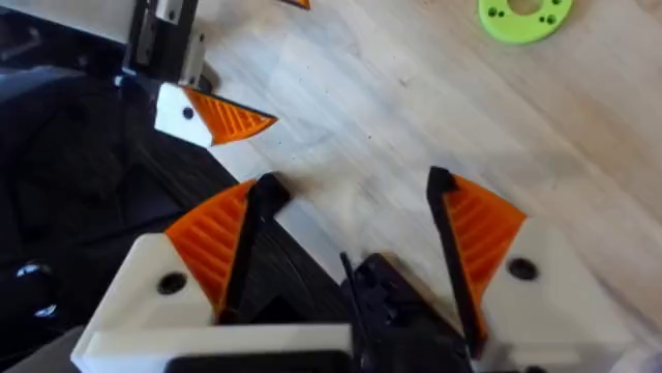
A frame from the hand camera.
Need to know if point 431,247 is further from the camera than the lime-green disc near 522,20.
yes
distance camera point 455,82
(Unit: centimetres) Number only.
42.9
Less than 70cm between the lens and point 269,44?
yes
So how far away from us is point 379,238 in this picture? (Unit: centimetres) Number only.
46.8
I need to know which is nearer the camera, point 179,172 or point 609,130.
point 609,130
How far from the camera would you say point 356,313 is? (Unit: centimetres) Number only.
47.3
